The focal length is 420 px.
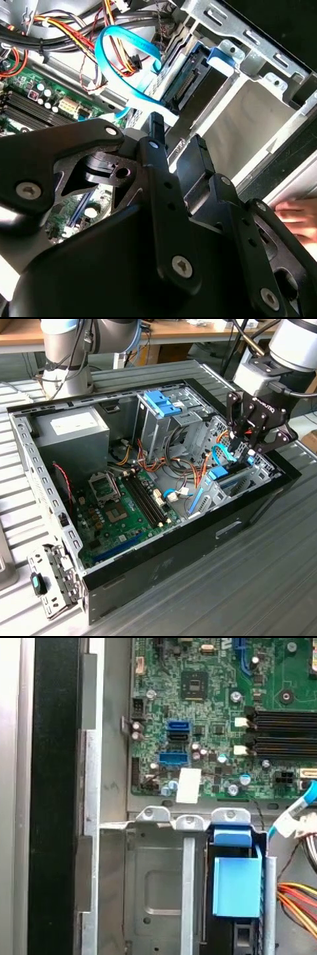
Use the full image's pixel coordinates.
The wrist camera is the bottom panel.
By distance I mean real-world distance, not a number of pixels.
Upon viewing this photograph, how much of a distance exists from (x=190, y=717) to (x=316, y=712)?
0.098 m

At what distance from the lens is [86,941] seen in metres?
0.178

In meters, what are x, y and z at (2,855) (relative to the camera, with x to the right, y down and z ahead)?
(-0.129, 0.050, 0.368)

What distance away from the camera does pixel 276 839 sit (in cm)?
32.3

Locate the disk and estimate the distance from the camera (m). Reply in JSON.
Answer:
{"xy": [237, 917], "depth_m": 0.182}

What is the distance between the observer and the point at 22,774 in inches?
14.46

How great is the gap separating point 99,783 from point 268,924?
98 millimetres

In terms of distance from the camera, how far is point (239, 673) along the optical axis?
1.061 feet

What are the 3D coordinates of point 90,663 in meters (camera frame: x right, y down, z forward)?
(-0.028, -0.055, 0.182)

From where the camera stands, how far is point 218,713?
0.324 m

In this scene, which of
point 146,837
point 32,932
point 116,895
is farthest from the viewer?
point 146,837

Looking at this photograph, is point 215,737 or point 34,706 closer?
point 34,706

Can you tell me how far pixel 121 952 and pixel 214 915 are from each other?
0.152 meters

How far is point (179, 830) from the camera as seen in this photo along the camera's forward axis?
7.20 inches

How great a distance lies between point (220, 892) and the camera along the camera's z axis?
0.180 m

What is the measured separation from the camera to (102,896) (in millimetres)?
277

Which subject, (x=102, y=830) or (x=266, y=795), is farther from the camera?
(x=266, y=795)

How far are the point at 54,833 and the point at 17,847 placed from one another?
0.208 m
